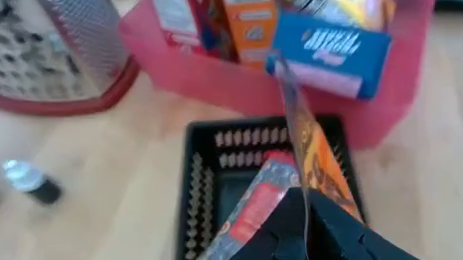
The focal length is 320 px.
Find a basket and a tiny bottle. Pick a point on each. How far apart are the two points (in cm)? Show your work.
Basket: pixel (229, 145), depth: about 24.2 cm
Tiny bottle: pixel (28, 179), depth: about 22.7 cm
Gap in the image plane: about 14.4 cm
Depth gap = 24.2 - 22.7 = 1.5 cm
Distance = sqrt(gap in the image plane^2 + depth gap^2) = sqrt(14.4^2 + 1.5^2) = 14.5 cm
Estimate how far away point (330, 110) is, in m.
0.235
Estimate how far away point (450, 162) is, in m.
0.271
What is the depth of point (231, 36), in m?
0.302
